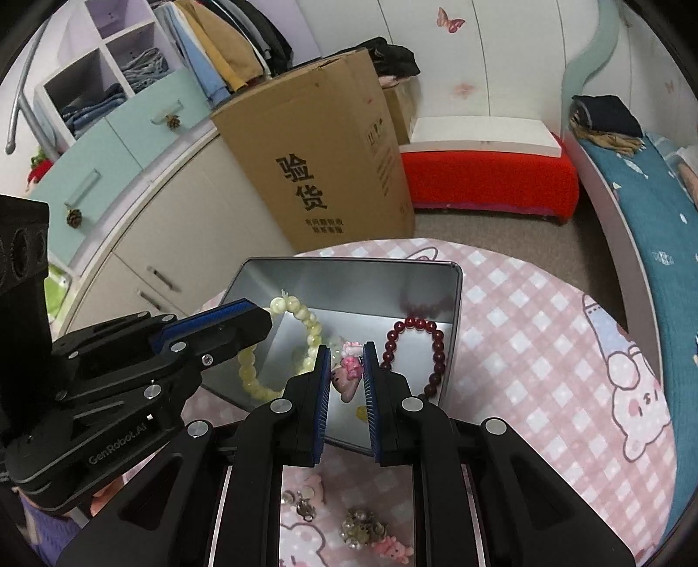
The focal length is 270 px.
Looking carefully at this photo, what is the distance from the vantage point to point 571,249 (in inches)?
33.89

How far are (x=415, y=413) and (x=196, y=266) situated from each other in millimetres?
836

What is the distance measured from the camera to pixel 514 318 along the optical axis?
161 mm

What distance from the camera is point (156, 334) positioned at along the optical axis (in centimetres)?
11.3

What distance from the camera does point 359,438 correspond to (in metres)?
0.151

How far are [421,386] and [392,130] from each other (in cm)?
92.7

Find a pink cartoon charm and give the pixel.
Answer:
[349,370]

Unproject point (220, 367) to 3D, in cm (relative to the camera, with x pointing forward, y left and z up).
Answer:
(15.9, 8.1, -5.1)

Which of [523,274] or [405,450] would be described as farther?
[523,274]

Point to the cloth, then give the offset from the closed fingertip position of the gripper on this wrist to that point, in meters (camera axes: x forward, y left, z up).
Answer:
(524, 348), offset (0.018, -0.118, -0.002)

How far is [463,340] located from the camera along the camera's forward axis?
0.550 feet

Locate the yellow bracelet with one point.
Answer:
(304, 332)

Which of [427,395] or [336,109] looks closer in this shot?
[427,395]

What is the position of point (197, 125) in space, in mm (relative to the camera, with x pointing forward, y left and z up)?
(730, 526, 590)

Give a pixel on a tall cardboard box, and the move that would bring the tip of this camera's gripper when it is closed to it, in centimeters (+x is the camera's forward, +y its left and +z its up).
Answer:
(323, 162), offset (58.1, 6.1, 40.2)

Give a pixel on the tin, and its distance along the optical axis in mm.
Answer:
[349, 278], 165 mm

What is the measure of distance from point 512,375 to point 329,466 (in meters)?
0.132

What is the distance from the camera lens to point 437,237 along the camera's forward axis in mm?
1150

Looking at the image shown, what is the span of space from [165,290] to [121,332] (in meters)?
0.680

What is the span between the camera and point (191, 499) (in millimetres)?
41

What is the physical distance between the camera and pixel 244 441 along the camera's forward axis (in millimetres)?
62

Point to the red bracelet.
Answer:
[415, 353]
